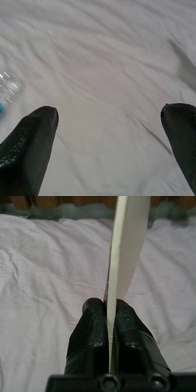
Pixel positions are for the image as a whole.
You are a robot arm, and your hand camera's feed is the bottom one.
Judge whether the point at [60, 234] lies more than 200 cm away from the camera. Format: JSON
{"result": false}
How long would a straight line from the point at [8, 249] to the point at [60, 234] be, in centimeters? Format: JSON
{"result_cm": 22.8}
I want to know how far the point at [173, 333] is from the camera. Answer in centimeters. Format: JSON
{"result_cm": 34.4}
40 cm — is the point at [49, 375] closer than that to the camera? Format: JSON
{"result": true}
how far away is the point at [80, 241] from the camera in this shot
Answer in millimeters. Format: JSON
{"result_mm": 695}
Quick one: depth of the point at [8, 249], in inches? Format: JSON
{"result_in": 26.6}
